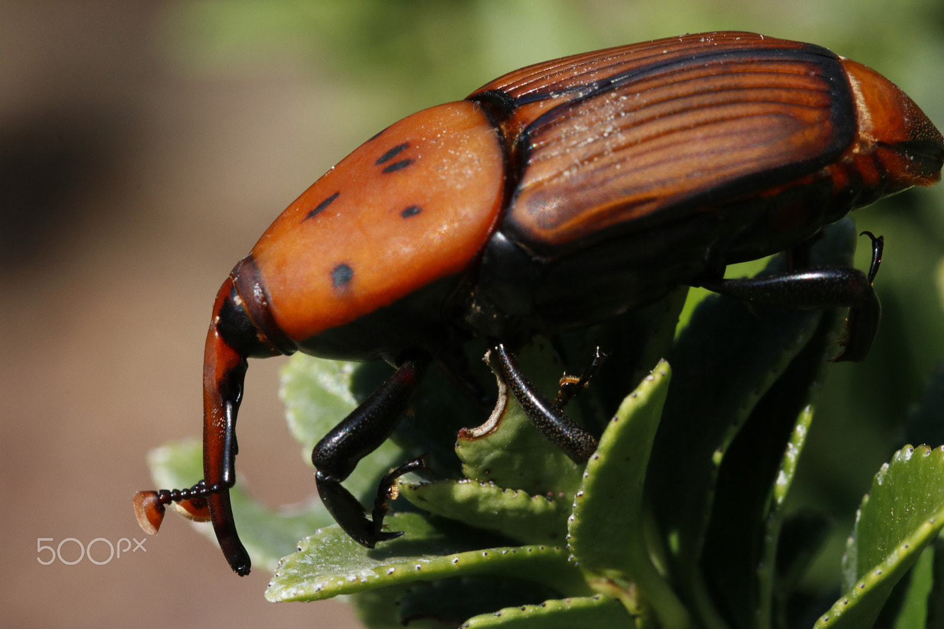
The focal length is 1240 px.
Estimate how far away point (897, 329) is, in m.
0.06
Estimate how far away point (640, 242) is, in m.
0.05
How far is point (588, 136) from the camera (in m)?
0.05
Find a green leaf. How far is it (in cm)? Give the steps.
Location: (720, 407)
Edge pixels: (672, 574), (845, 220)
Apparent size = √((845 − 672)² + (574 − 220)²) = 394 px
Physical size ≈ 1.4 cm
Depth = focal length × physical size ÷ apparent size = 1240 × 1.4 ÷ 394 = 4.4 cm
